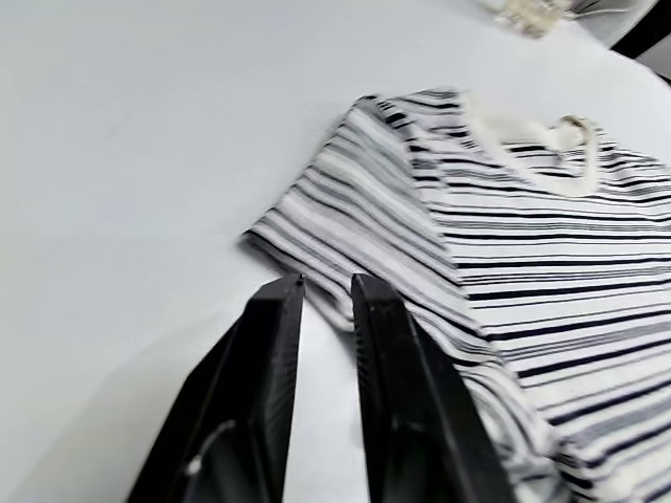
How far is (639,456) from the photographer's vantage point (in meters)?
0.144

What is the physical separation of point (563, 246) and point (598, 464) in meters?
0.128

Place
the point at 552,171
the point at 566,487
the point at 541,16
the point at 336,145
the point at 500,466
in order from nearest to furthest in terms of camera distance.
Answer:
the point at 500,466, the point at 566,487, the point at 336,145, the point at 552,171, the point at 541,16

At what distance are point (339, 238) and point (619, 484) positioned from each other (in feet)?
0.535

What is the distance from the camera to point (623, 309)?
193 mm

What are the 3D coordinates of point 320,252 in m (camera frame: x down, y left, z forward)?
(-0.008, 0.008, 0.148)

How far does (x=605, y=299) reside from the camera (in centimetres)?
19.3

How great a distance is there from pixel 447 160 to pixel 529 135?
0.104 metres

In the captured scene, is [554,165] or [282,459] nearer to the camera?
[282,459]

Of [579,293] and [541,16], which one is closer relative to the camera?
[579,293]

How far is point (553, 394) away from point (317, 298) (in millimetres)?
119

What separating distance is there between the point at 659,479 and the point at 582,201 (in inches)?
7.10

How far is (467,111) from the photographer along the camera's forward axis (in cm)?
23.3

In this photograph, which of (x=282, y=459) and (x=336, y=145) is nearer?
(x=282, y=459)

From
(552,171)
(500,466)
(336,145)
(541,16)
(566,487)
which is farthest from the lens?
(541,16)

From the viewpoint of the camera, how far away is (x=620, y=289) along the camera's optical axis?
7.96 inches

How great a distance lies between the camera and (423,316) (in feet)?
0.487

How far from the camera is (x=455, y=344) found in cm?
14.5

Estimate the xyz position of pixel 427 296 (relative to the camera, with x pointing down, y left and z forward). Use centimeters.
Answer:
(1.3, -4.4, 15.4)

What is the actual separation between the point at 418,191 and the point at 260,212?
0.091 metres

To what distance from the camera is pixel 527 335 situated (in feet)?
0.529

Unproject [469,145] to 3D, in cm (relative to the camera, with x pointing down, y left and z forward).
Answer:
(-8.6, -9.2, 22.0)

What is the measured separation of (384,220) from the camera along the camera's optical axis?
0.166m
